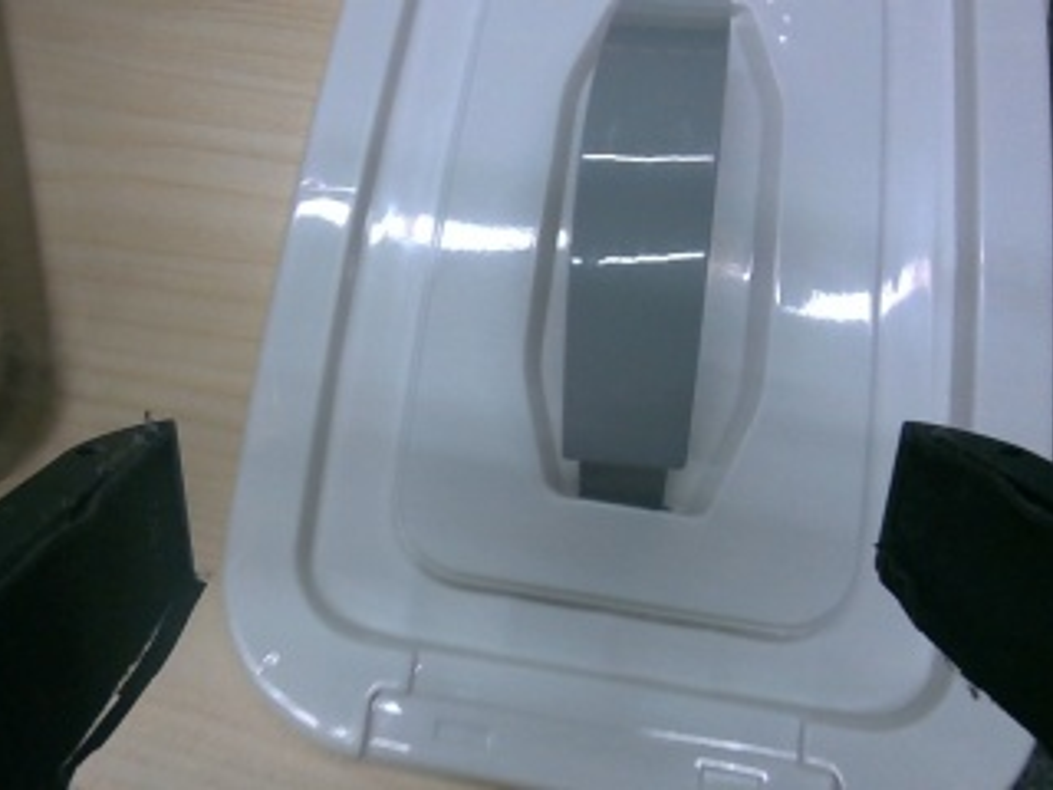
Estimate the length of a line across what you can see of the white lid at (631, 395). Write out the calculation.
Real size ≈ 17.1 cm
Endpoints: (255, 395), (1051, 395)
Size in pixels = 1051 − 255 = 796 px
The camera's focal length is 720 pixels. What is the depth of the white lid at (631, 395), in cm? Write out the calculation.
Depth = focal length × real size ÷ size in pixels = 720 × 17.1 ÷ 796 = 15.5 cm
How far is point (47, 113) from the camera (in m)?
0.191
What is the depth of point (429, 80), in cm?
18.0
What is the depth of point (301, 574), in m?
0.153
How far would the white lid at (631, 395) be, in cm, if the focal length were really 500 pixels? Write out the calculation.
Depth = focal length × real size ÷ size in pixels = 500 × 17.1 ÷ 796 = 10.7 cm
